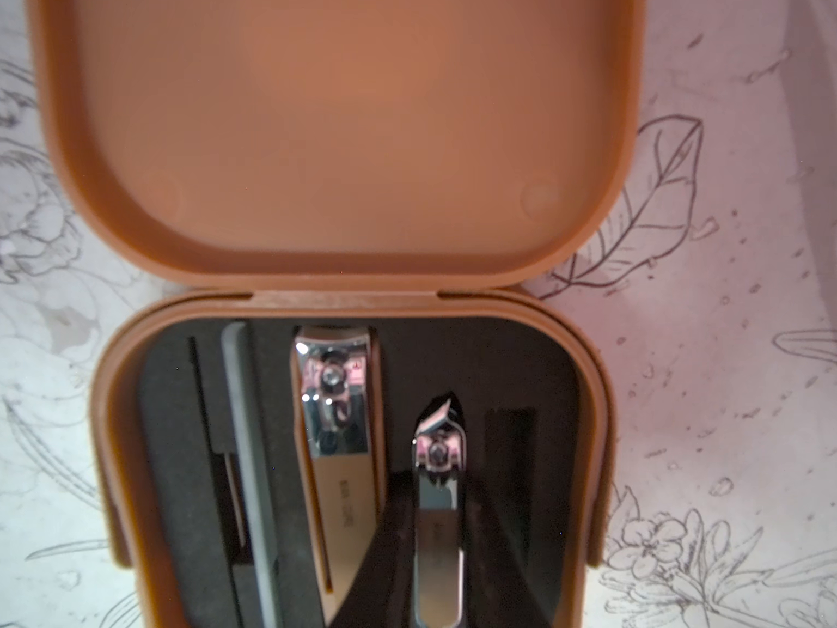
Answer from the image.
In this photo, which edge of the small clipper at (435, 455) faces toward the grey file at (248, 455): right or left?

left

From the camera's view, to sweep the grey file at (248, 455) away from the gripper, do you sweep to the right?

no

If the picture stays fixed, which way must the frame move to put the open case at (593, 427) in the centre, right or left?

right

If the black liner at (177, 427) and the small clipper at (435, 455) were accidentally swapped, on which side of the black liner at (177, 427) would the small clipper at (435, 455) then be, left or right?

left

If you covered the left half of this photo with your hand, would most of the black liner at (177, 427) still be visible?

no

